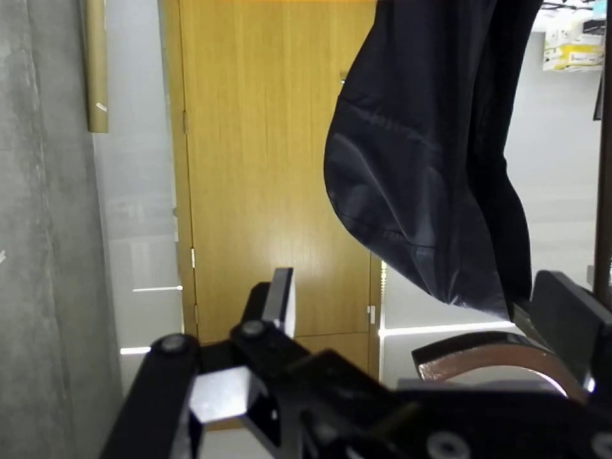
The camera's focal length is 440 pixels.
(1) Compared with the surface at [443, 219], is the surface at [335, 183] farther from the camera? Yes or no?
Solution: yes
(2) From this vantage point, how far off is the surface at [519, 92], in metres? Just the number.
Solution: 2.29
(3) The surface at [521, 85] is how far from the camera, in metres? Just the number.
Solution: 2.28
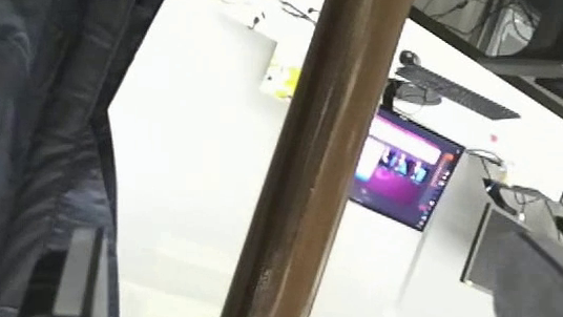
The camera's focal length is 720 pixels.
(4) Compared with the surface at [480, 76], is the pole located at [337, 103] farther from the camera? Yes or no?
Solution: no
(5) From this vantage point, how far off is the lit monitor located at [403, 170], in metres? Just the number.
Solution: 2.76
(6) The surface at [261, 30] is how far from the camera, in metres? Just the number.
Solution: 2.56
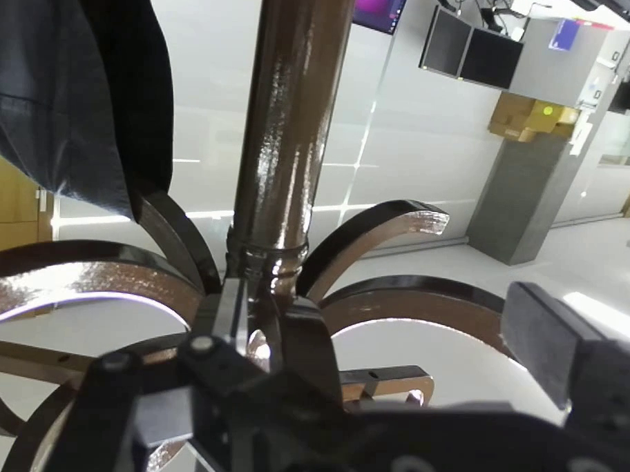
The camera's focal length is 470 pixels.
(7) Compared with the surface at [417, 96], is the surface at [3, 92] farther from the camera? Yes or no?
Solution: no
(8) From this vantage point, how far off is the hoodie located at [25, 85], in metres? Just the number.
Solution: 0.25
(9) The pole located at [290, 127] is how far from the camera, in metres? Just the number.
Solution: 0.21
